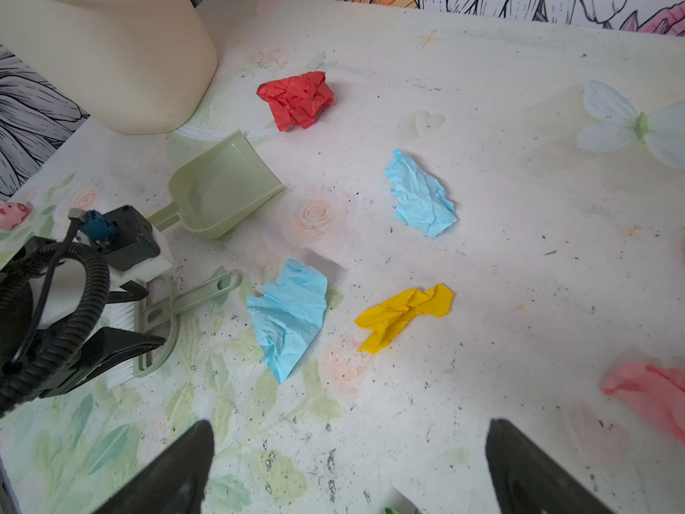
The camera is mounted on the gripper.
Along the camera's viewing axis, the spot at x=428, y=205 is 26.3 cm out.
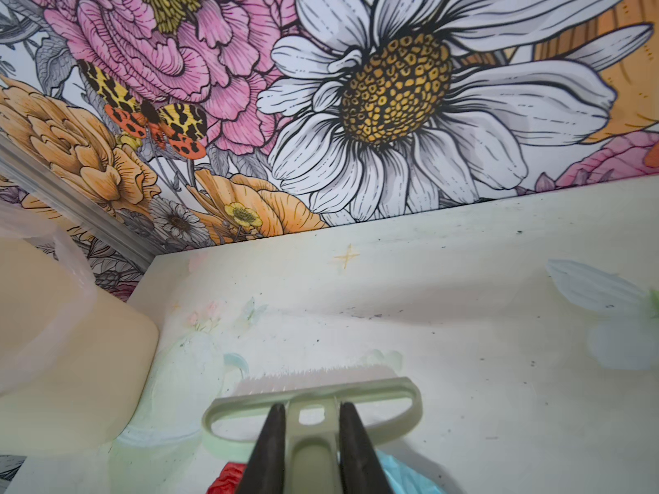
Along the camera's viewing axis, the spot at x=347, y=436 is 6.9 cm out.
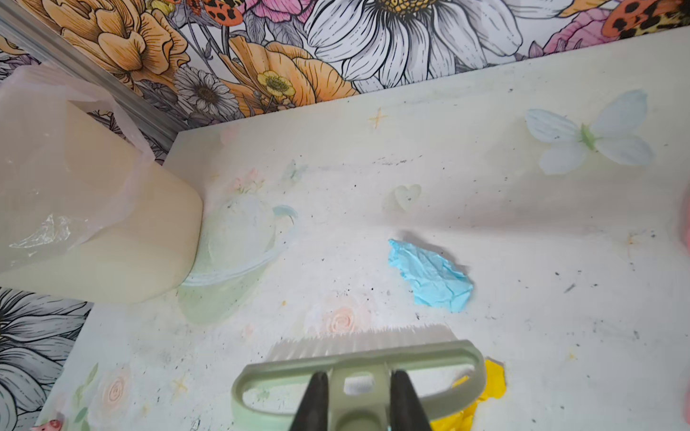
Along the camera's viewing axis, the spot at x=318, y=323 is 36.7 cm out.
